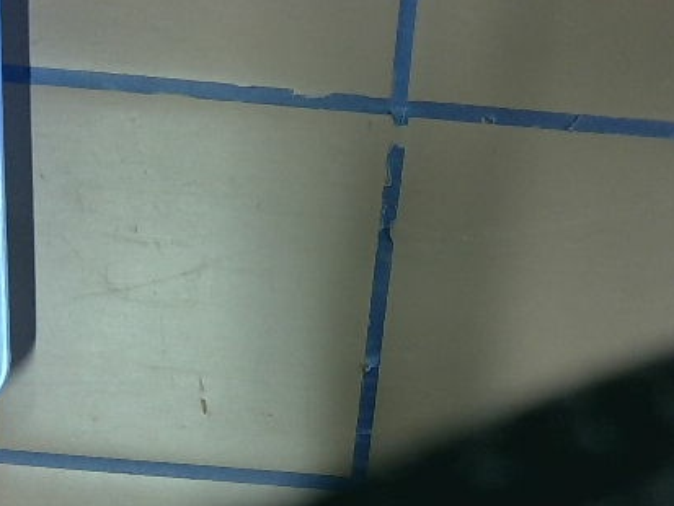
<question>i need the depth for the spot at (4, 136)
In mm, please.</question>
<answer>411 mm</answer>
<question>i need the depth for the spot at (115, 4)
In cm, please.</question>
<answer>42.9 cm</answer>
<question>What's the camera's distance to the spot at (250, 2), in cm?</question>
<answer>43.4 cm</answer>
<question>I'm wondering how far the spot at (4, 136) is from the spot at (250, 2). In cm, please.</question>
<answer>15.8 cm</answer>
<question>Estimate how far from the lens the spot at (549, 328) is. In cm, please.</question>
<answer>47.7 cm</answer>
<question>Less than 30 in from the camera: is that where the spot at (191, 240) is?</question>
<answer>Yes</answer>
